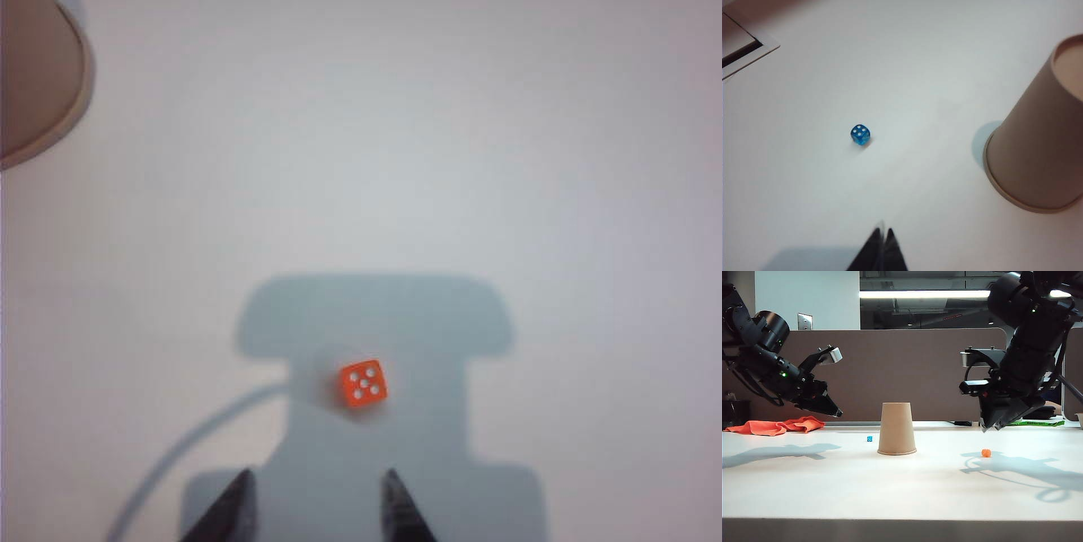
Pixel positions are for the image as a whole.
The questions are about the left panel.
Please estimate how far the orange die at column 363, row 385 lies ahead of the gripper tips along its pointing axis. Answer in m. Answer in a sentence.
Measured along the approach axis, the fingertips are short of the orange die at column 363, row 385 by 0.05 m.
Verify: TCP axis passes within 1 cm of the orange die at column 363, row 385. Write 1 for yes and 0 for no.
0
